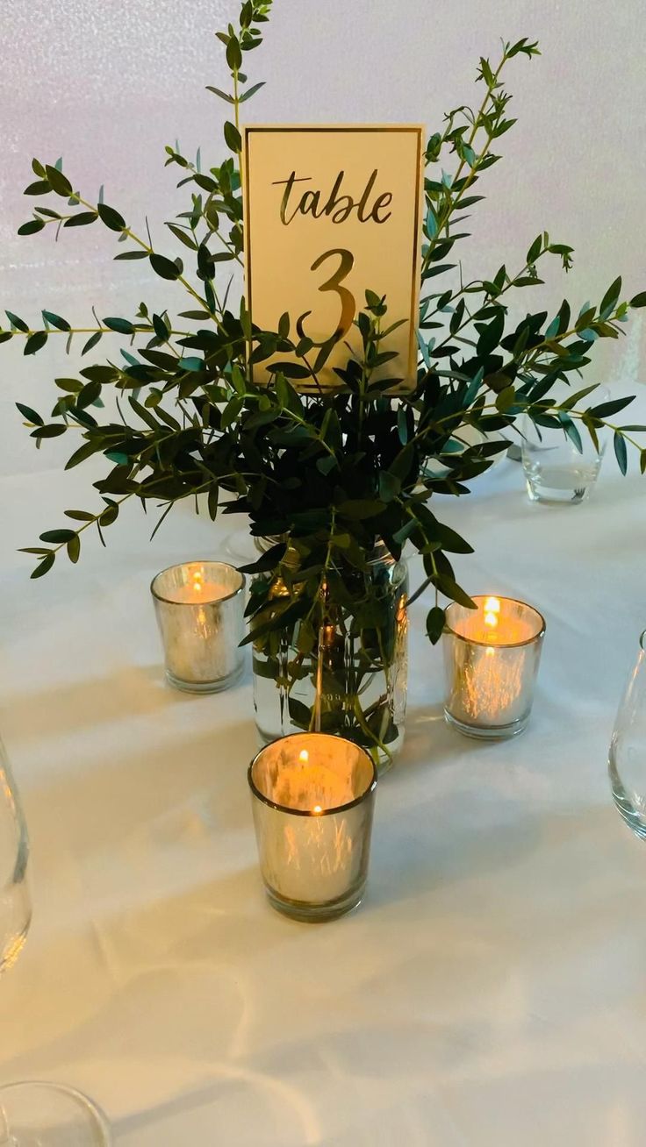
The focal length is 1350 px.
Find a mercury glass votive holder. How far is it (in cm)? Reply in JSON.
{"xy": [313, 822], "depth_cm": 69.5}
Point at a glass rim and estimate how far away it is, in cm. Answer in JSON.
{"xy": [310, 810], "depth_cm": 69.9}
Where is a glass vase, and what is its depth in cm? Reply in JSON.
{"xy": [340, 664], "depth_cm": 78.2}
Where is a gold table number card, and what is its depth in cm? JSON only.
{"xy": [333, 234], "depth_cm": 75.3}
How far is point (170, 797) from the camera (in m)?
0.813
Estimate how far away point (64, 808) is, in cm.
80.6
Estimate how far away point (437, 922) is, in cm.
72.6
